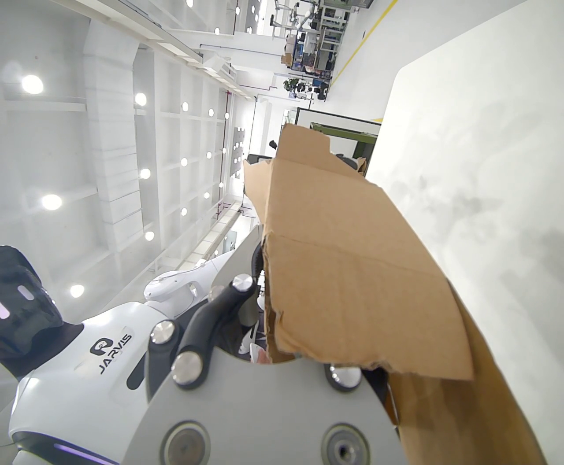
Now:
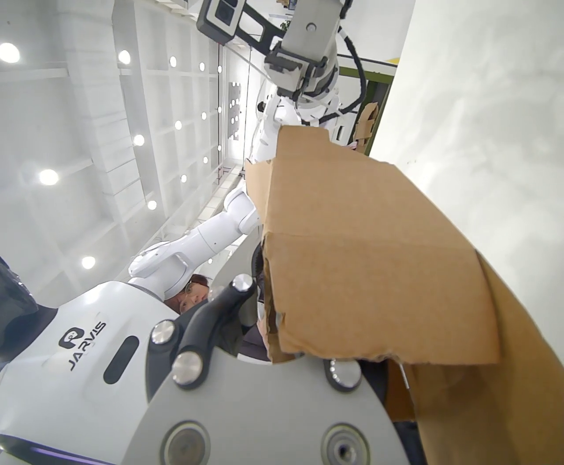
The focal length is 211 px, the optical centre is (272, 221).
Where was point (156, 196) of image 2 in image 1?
[155, 227]
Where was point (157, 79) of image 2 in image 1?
[168, 120]
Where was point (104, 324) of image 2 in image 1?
[130, 336]
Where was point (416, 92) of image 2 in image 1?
[391, 158]
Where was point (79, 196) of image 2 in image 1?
[79, 222]
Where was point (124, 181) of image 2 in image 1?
[125, 211]
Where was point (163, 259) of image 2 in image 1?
[180, 286]
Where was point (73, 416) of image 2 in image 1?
[97, 417]
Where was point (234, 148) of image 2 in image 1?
[235, 185]
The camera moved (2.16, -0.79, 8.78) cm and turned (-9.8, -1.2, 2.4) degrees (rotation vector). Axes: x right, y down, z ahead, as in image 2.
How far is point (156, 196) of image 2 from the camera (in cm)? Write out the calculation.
In image 1: (155, 227)
Lens distortion: small
Without the rotation = (155, 227) rotated by (9.8, 1.2, -2.4) degrees = (159, 196)
Disparity in x = 159 - 156 = 3 px, too small to triangulate
Depth by eye: about 520.2 cm
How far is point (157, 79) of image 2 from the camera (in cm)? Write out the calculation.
In image 1: (168, 120)
Lens distortion: too large to triangulate
Depth by eye: about 455.8 cm
